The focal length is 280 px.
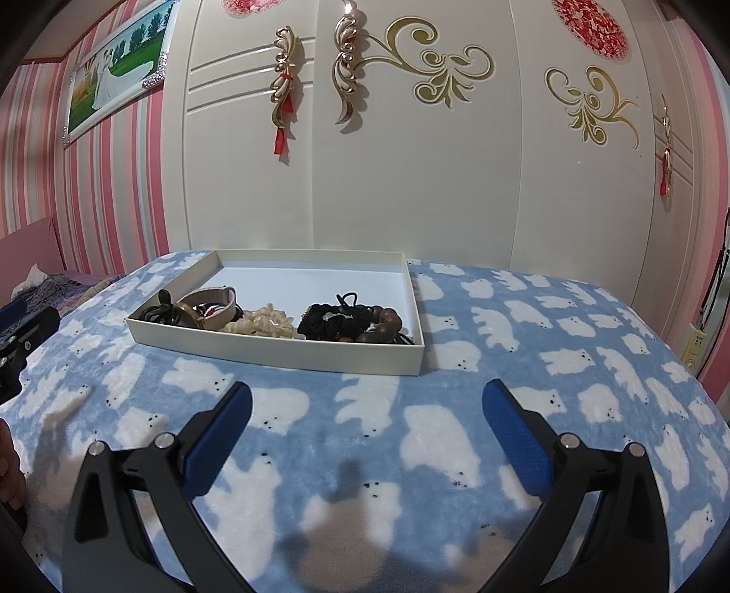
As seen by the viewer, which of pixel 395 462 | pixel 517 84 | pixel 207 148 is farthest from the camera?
pixel 207 148

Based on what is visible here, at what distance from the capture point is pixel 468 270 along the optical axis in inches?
18.48

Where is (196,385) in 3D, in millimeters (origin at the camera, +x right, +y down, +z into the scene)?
(-150, 76, 207)

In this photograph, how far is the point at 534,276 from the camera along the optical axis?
45.9 centimetres

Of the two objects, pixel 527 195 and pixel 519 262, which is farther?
pixel 519 262

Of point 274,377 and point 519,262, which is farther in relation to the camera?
point 519,262

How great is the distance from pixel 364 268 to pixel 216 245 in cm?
35.6

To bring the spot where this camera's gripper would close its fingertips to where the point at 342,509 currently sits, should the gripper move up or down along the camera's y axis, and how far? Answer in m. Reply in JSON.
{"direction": "down", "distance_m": 0.084}

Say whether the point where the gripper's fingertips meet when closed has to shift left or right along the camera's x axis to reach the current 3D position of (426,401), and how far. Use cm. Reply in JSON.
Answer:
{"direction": "right", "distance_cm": 4.7}

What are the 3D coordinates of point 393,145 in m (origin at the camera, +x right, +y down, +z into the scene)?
(0.050, -0.271, 0.440)

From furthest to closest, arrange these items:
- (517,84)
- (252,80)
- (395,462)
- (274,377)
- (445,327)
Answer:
(252,80) > (517,84) > (445,327) > (274,377) > (395,462)

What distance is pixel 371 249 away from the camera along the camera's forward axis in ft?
1.727

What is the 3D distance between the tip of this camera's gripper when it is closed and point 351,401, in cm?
9.3

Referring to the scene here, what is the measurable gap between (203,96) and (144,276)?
40.1 cm

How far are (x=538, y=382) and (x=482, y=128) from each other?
438 millimetres

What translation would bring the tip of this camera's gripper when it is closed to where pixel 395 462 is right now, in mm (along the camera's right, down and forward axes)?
(18, 69, 30)

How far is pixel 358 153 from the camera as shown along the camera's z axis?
45.0 centimetres

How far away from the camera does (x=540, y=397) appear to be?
0.205 m

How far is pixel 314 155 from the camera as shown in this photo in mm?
458

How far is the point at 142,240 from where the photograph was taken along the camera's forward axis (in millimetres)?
1204

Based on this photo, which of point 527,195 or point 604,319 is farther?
point 527,195

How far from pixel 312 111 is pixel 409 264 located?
0.336 metres

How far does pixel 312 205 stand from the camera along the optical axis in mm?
499

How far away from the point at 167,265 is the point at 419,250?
0.514 meters

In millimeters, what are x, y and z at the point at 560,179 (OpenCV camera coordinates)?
(391, -240, 426)

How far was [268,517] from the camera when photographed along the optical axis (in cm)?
11.7

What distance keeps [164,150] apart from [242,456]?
67.6 cm
